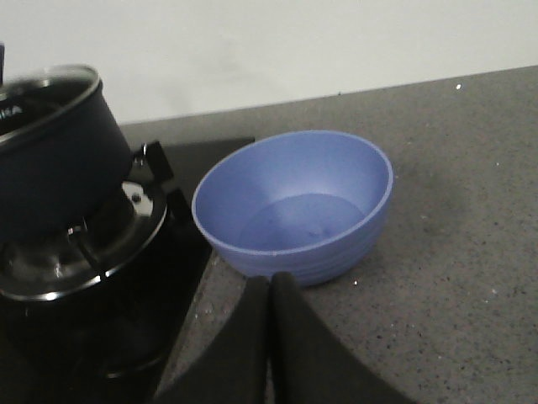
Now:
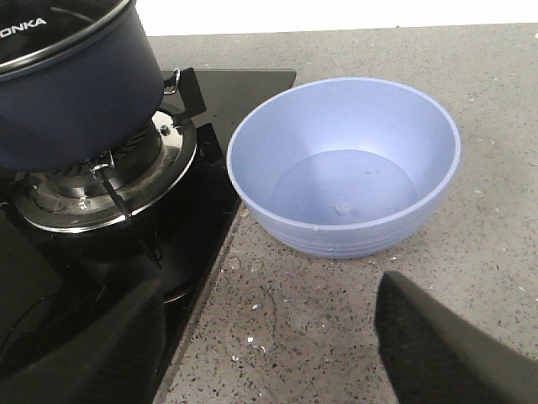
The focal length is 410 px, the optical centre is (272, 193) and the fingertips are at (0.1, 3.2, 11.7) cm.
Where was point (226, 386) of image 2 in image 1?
out of view
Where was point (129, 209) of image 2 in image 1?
[104, 270]
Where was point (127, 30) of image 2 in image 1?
[94, 113]
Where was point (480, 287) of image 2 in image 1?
[435, 298]
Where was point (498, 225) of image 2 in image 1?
[444, 242]
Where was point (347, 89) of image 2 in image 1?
[295, 141]
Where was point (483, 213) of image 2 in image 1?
[430, 234]
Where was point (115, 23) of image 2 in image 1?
[82, 108]
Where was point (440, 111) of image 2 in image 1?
[373, 148]
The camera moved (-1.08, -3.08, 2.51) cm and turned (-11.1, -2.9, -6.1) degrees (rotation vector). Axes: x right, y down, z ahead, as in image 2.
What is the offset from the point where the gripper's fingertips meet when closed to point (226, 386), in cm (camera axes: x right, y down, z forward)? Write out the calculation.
Same point in image 1: out of view, so can't triangulate
Depth by eye ≈ 24.4 cm
Right of the camera = (x − centre x) × depth / focal length = (226 − 272) × 24.4 / 410 = -2.7 cm
Down from the camera = (y − centre y) × depth / focal length = (386 − 193) × 24.4 / 410 = 11.5 cm
From the fingertips = (right, down, depth) − fingertips = (-2.7, 11.5, 24.4) − (0.1, 3.2, 11.7) = (-2.8, 8.3, 12.7) cm
Would closing now pinch that exact spot? no
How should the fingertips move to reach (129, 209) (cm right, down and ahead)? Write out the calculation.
Same point in image 1: (104, 270)
Lens distortion: small
Corrected for the turn = (104, 270) rotated by (11.1, 2.9, 6.1) degrees = (127, 173)
Shift in y = 173 − 209 = -36 px
Pixels from centre = 173 − 193 = -20 px
Depth = (focal length × move down − pixels from centre × move ahead) / shift = (410 × (-3.08) − (-20) × 2.51) / (-36) = (-1262.8 − (-50.2)) / (-36) = -1212.6 / (-36) = 33.7 cm
Right of the camera = (x − centre x) × depth / focal length = (129 − 272) × 33.7 / 410 = -11.8 cm
Down from the camera = (y − centre y) × depth / focal length = (209 − 193) × 33.7 / 410 = 1.3 cm
From the fingertips = (right, down, depth) − fingertips = (-11.8, 1.3, 33.7) − (0.1, 3.2, 11.7) = (-11.9, -1.9, 22.0) cm
Would closing now pinch that exact spot? no
